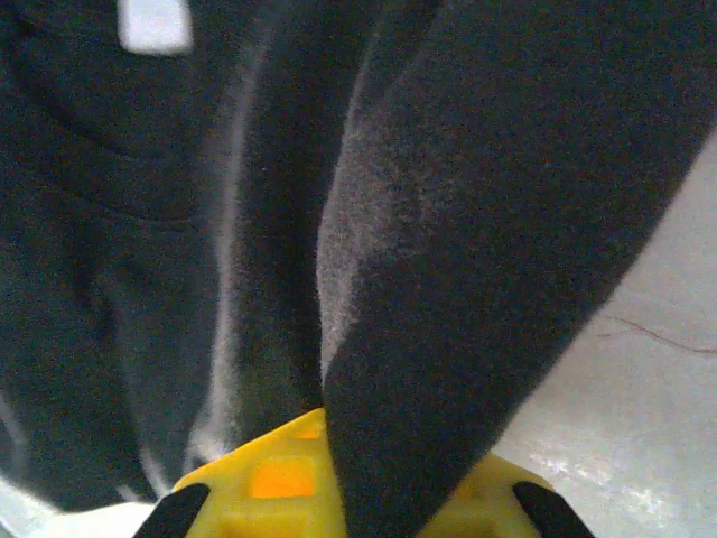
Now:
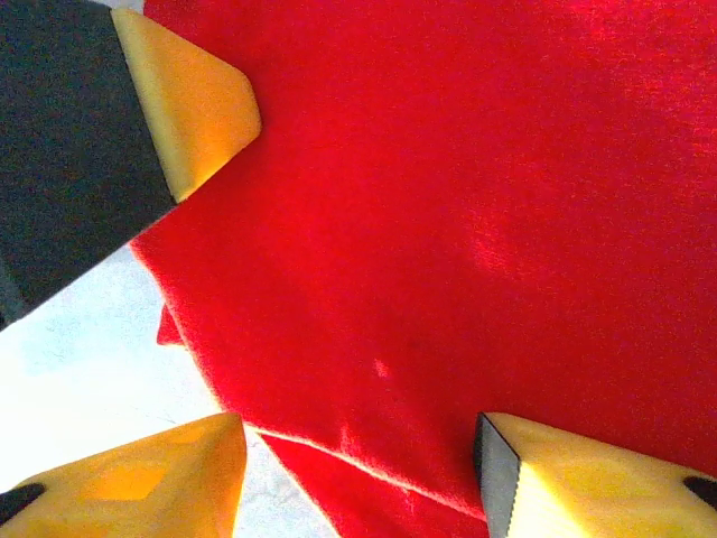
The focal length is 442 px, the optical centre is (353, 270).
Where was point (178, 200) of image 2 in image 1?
moved
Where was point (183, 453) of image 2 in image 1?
on the gripper
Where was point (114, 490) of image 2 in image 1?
on the gripper
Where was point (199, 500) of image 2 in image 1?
on the gripper
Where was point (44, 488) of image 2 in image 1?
on the gripper
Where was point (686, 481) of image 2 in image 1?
on the gripper
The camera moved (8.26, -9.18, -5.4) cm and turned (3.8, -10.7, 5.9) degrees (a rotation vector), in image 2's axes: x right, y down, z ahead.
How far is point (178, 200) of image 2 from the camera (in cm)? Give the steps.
Same point in image 1: it moved, so can't triangulate
Estimated depth ≈ 8.7 cm
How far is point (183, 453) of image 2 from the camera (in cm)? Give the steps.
Same point in image 1: it moves with the camera, so can't triangulate
Estimated depth ≈ 7.3 cm
